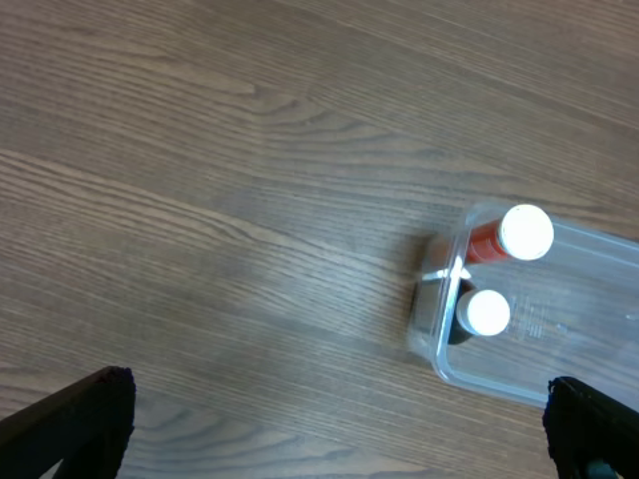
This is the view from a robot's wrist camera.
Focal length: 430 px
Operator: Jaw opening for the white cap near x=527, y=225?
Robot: 0.034 metres
